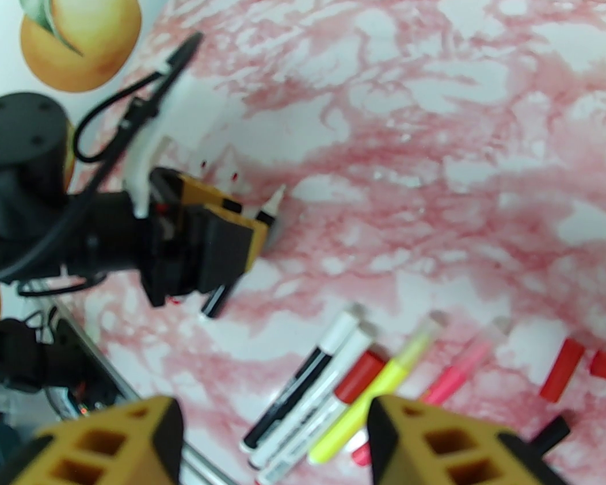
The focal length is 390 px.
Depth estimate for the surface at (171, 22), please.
0.552 m
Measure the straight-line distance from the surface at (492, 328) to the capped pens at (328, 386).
0.116 m
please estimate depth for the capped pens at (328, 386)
0.251 m
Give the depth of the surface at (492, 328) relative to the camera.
0.211 m
